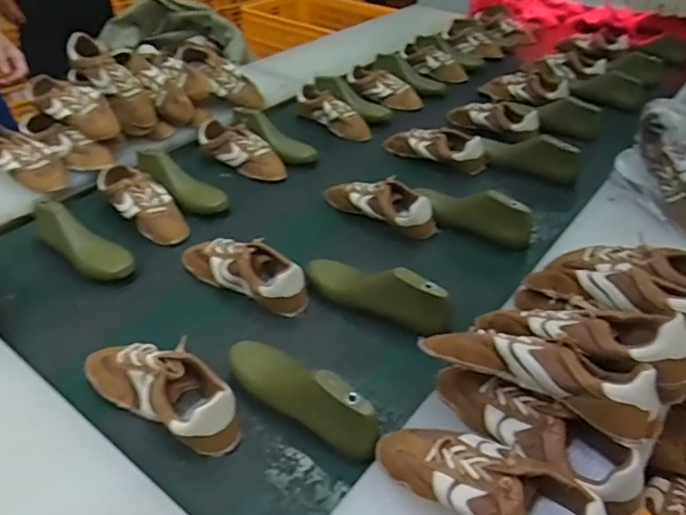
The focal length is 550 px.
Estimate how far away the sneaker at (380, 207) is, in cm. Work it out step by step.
Edge pixels: (328, 188), (438, 230)
Physical size parallel to the image plane ≈ 23.4 cm
Size in pixels = √((438 − 328)² + (230 − 188)²) = 118 px
Depth = focal length × physical size / size in pixels = 550 × 23.4 / 118 = 109.1 cm
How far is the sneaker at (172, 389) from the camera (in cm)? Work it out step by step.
Edge pixels: (88, 354), (239, 442)
Physical size parallel to the image plane ≈ 22.6 cm
Size in pixels = √((239 − 88)² + (442 − 354)²) = 175 px
Depth = focal length × physical size / size in pixels = 550 × 22.6 / 175 = 71.0 cm
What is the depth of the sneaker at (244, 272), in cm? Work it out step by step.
Edge pixels: (185, 250), (308, 303)
Physical size parallel to the image plane ≈ 22.0 cm
Size in pixels = √((308 − 185)² + (303 − 250)²) = 134 px
Depth = focal length × physical size / size in pixels = 550 × 22.0 / 134 = 90.3 cm
